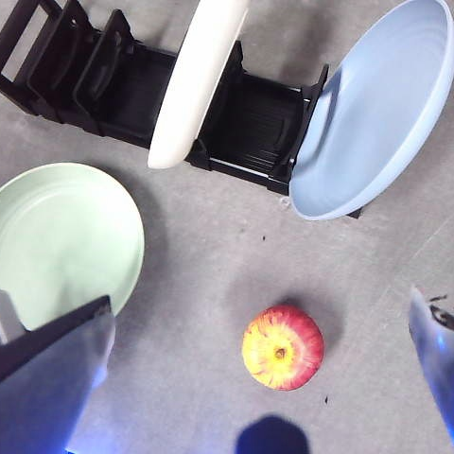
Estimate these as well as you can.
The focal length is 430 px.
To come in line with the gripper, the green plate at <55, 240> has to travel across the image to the right.
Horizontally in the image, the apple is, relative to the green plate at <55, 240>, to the right.
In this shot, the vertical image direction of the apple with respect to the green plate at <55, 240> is down.
